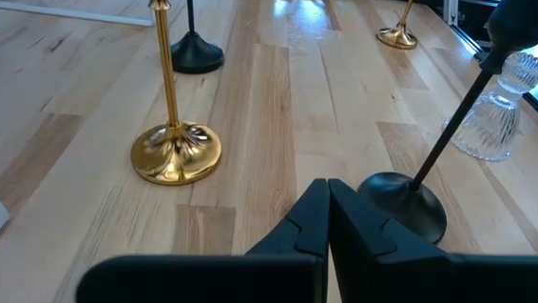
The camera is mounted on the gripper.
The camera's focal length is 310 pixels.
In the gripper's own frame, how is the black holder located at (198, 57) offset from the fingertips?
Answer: Left: 0.126 m, up: 0.026 m, forward: 0.258 m.
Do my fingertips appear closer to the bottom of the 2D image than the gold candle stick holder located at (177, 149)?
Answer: Yes.
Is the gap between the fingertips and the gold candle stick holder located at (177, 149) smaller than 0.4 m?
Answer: Yes.
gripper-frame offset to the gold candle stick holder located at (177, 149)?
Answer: Left: 0.104 m, down: 0.030 m, forward: 0.120 m.
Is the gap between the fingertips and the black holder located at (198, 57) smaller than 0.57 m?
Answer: Yes.
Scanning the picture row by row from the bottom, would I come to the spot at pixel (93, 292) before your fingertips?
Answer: Yes.
